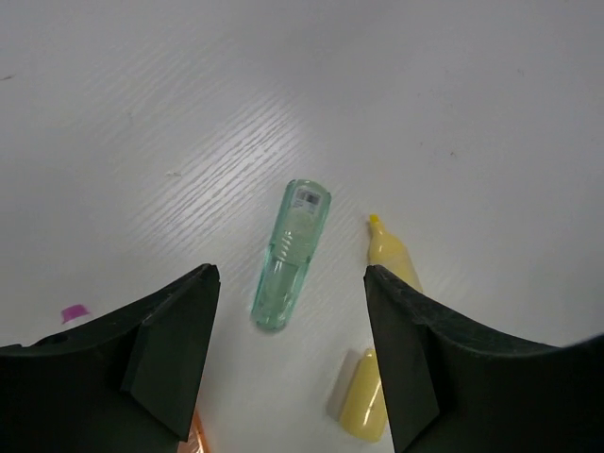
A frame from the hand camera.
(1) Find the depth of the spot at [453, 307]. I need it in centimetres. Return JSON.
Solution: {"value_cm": 22.4}
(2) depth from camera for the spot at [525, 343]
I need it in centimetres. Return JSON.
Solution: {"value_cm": 7.1}
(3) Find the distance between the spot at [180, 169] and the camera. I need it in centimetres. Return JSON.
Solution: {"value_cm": 20.9}
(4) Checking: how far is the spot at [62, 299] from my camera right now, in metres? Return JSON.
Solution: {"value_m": 0.186}
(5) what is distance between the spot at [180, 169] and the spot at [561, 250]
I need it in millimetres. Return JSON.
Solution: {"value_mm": 249}
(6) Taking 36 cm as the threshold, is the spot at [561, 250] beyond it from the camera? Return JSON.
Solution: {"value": false}
